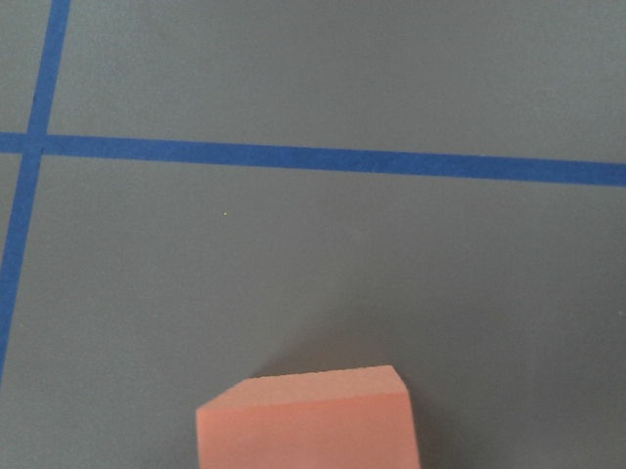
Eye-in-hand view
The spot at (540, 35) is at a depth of 0.20 metres.
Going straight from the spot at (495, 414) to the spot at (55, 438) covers 0.18 metres.
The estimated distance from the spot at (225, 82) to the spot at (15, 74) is 0.11 metres.
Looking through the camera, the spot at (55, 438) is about 0.19 metres away.
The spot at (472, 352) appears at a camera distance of 0.18 metres.
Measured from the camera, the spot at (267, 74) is 0.21 metres away.
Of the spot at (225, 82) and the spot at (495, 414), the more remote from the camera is the spot at (225, 82).
